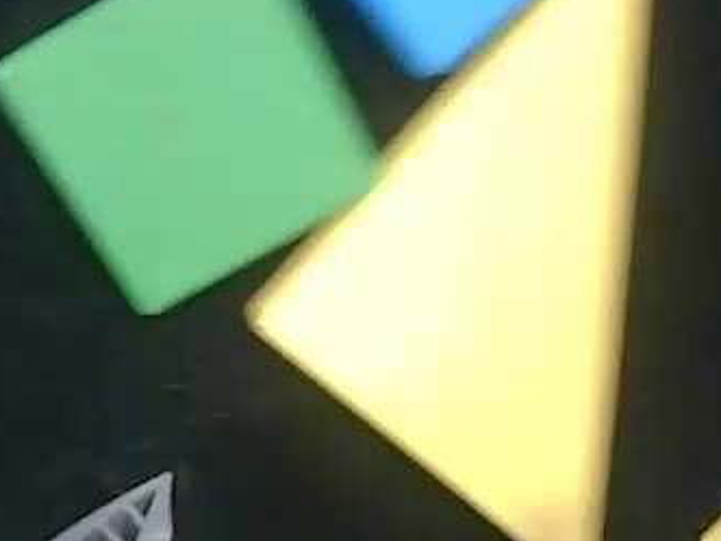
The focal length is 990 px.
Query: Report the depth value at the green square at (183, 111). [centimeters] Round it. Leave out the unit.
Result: 12
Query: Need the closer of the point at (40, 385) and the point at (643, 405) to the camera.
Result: point at (40, 385)
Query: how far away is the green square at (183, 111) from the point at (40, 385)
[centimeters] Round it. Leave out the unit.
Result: 4
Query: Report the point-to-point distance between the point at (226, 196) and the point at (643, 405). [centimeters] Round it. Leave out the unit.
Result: 8
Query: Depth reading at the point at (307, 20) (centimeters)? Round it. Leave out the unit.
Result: 13
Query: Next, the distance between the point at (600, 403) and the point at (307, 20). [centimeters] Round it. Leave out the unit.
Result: 7
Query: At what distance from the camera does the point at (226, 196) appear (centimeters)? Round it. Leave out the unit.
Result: 13
